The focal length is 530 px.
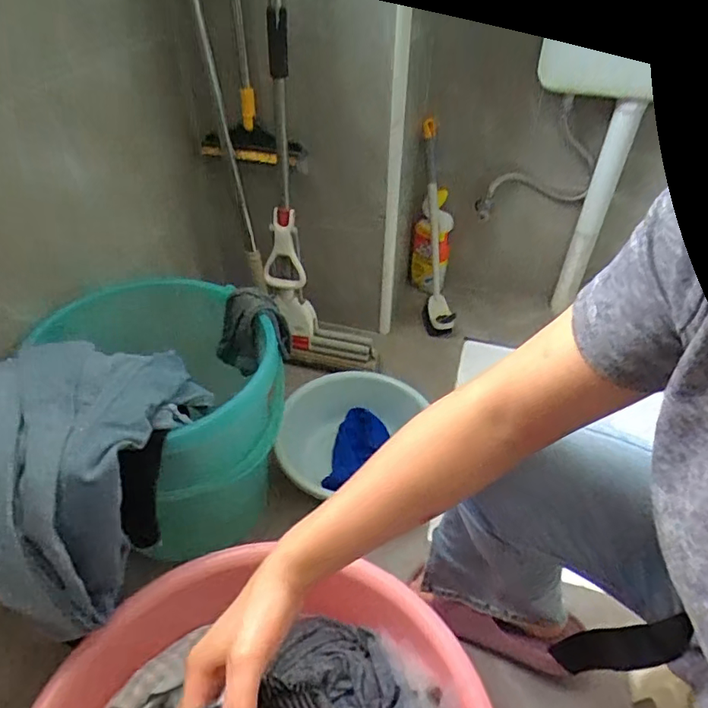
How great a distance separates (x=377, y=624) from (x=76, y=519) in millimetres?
388

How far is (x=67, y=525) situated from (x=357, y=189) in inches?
36.11

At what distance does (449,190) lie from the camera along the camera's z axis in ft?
4.378

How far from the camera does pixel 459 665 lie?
59.3 cm

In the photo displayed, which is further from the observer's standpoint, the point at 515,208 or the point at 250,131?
the point at 515,208

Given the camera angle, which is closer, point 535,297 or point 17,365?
point 17,365

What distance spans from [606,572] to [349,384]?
0.673m

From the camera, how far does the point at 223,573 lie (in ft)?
2.238

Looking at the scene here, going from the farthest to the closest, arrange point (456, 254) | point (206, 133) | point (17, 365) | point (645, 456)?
1. point (456, 254)
2. point (206, 133)
3. point (17, 365)
4. point (645, 456)

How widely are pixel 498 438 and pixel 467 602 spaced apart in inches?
18.35

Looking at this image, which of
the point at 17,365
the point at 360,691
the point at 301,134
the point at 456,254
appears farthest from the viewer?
the point at 456,254

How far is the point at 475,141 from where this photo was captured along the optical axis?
1.299 metres

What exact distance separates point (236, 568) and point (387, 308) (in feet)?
2.467

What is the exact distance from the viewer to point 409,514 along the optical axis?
0.381 metres

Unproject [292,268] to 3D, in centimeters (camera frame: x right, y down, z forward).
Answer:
(-13.0, -18.2, 114.0)

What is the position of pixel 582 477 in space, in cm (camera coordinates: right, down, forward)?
(20.0, 10.8, 46.9)

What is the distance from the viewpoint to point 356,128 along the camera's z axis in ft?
3.991

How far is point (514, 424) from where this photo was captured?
1.191ft

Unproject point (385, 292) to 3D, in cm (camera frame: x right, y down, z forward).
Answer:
(7.3, -14.3, 123.7)

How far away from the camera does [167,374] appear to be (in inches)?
26.37

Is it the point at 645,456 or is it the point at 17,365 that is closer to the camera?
the point at 645,456

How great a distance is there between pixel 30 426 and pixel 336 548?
343mm

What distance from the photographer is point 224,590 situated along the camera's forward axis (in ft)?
2.258
